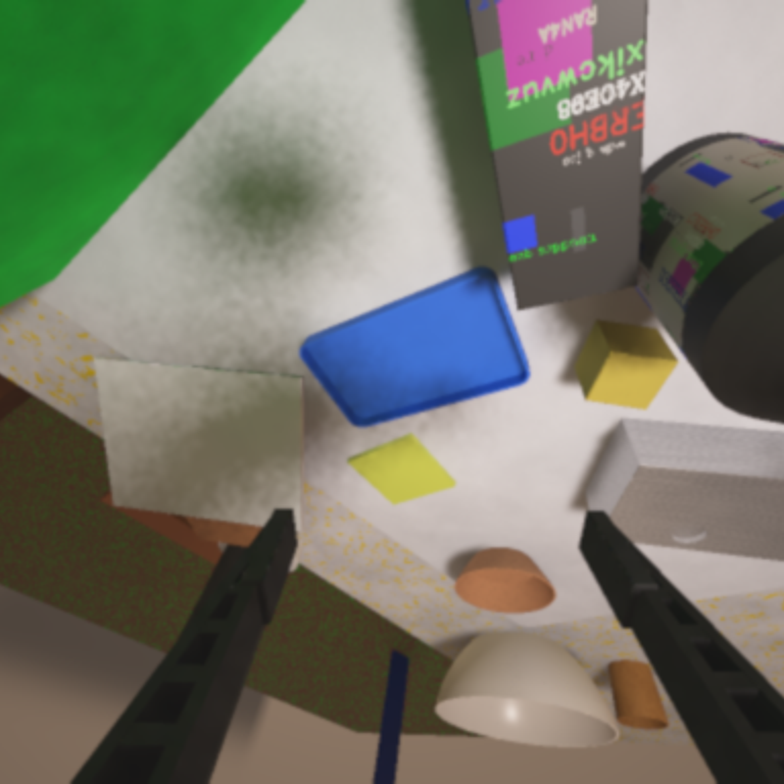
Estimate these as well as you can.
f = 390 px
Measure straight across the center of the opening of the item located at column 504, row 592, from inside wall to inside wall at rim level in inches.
4 inches
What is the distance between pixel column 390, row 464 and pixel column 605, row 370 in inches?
7 inches
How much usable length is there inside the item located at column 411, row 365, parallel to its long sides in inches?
5 inches
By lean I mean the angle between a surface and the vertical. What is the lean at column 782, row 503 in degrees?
90°
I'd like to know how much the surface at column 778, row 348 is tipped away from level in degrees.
55°
